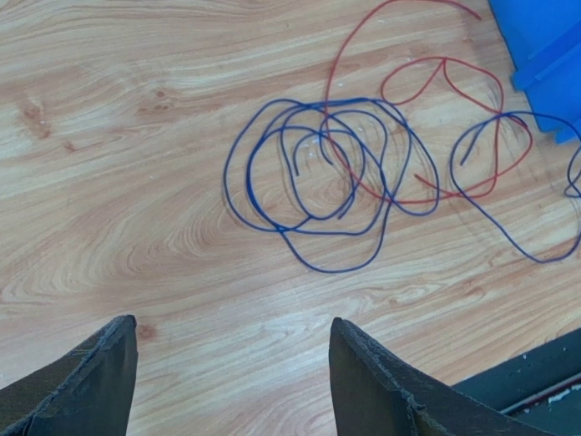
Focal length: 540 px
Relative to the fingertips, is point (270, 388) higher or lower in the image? Lower.
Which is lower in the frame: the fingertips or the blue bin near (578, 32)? The fingertips.
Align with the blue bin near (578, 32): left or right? Right.
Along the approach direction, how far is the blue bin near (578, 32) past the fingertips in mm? Roughly 305 mm.
